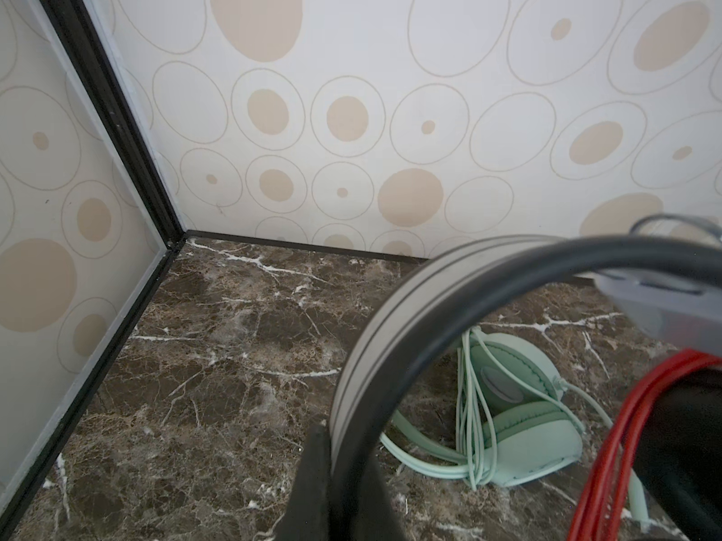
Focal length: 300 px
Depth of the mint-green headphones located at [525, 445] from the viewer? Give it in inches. 11.6 inches.
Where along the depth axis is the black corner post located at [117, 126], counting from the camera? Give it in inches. The black corner post located at [117, 126] sits about 15.6 inches away.
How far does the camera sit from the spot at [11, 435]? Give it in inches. Roughly 12.4 inches.
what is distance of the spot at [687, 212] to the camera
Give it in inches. It's 19.7 inches away.
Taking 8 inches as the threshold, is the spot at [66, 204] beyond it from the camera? Yep.
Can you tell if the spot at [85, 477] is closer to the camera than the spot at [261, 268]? Yep.
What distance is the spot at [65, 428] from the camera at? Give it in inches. It's 14.0 inches away.
